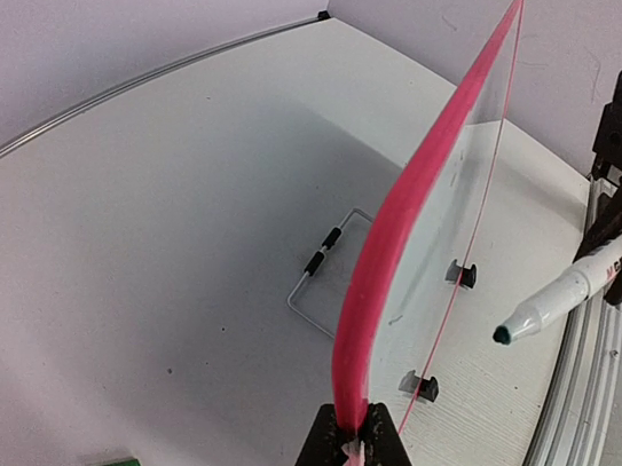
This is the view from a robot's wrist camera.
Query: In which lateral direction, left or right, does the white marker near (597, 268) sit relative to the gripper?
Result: Right, I think.
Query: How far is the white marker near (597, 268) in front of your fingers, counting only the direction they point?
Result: 1.4 cm.
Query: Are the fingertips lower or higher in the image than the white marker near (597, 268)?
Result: The fingertips are lower in the image.
